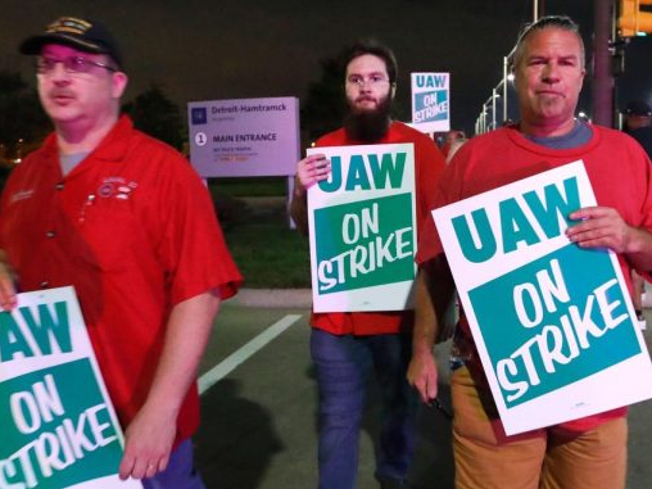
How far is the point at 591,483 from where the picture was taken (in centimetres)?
250

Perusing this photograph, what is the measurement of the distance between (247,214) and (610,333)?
1840 centimetres

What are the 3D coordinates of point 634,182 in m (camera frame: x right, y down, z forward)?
(0.94, -0.19, 2.43)

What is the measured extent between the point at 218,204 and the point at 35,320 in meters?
15.9

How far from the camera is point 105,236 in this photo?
219 cm

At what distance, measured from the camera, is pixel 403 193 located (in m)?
3.38

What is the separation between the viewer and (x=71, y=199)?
2215 mm

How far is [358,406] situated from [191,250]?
1.27 metres

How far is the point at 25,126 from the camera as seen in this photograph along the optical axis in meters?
37.4

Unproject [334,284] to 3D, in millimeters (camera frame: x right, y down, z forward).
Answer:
(34, 165, 3222)

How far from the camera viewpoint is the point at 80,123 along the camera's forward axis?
88.7 inches

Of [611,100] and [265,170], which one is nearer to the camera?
[611,100]

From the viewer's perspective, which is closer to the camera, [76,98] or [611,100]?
[76,98]

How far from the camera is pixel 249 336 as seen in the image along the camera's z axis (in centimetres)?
742

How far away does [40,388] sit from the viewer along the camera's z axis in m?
2.14

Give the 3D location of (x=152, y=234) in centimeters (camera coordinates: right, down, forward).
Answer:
(-50, -3, 224)

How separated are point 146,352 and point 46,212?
1.63ft

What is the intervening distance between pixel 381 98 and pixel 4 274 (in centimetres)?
176

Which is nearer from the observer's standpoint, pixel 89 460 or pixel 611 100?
pixel 89 460

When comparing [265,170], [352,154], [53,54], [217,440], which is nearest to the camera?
[53,54]

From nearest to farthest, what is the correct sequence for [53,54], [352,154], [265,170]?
[53,54] → [352,154] → [265,170]

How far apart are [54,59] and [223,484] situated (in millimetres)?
2591

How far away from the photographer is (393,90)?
11.3ft
